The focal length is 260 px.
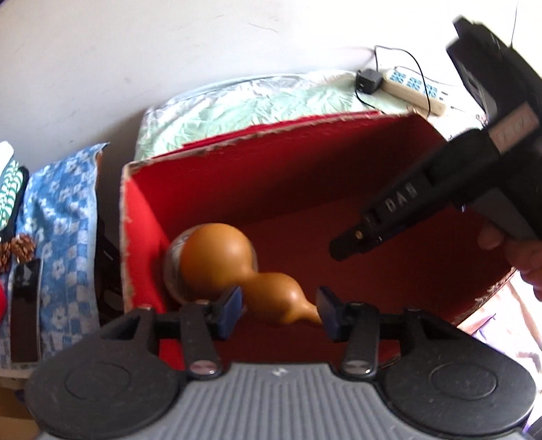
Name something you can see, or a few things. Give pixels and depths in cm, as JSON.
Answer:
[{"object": "pale green cloth", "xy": [259, 98], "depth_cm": 43.3}, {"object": "smooth orange-brown gourd", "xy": [235, 264], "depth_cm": 16.1}]

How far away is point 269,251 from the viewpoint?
25.8 cm

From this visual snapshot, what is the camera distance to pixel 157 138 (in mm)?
371

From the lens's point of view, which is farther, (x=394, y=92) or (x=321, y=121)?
(x=394, y=92)

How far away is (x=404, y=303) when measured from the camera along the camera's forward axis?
0.223 metres

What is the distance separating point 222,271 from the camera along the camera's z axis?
15.8 centimetres

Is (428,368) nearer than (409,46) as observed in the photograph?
Yes

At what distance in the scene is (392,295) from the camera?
22.9 cm

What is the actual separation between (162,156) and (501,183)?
0.194m

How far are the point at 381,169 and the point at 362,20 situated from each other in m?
0.405

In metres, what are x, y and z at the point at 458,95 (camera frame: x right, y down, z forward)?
(0.454, -0.312, 0.462)

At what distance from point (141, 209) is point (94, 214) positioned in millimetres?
215

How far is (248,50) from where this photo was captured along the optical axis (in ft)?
1.399

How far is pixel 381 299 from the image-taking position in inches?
8.97

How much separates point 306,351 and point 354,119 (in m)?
0.195

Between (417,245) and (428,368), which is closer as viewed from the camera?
(428,368)

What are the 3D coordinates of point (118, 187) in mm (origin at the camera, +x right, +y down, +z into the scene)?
(-397, -86, 589)

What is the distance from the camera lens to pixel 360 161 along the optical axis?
0.238 metres
